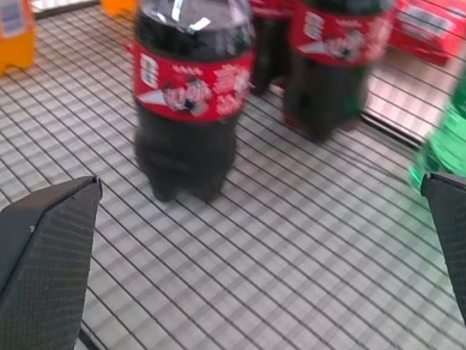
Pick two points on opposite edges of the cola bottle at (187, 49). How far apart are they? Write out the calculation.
True size ≈ 6.0 cm
Edges: (134, 49), (253, 49)
Size in pixels = 253 - 134 = 119 px
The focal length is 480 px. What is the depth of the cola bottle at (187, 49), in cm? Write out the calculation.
Depth = focal length * true size / size in pixels = 480 * 6.0 / 119 = 24.2 cm
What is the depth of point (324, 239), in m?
0.284
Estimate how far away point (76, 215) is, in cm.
8.7
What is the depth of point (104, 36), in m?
0.449
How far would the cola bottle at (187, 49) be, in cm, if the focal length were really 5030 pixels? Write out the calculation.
Depth = focal length * true size / size in pixels = 5030 * 6.0 / 119 = 253.6 cm
